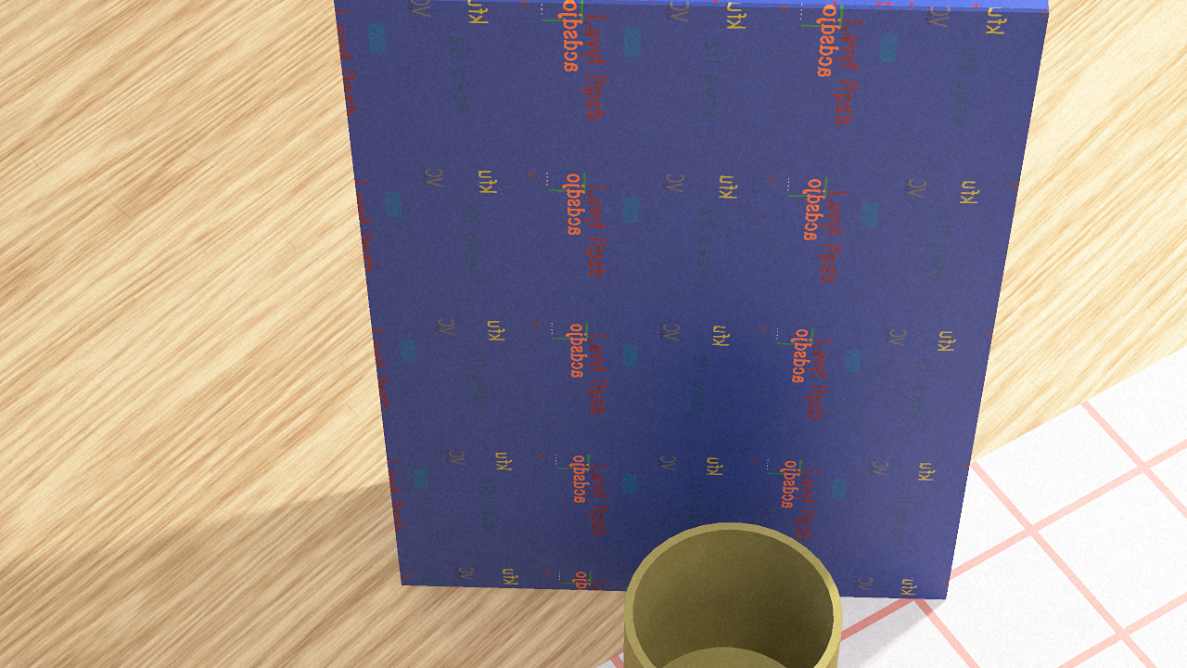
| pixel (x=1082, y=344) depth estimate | 1067 millimeters |
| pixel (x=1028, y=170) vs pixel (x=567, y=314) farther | pixel (x=1028, y=170) |
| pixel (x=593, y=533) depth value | 965 millimeters |
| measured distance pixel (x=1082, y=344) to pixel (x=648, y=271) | 282 millimeters |
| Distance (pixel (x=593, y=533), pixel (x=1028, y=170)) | 279 millimeters |
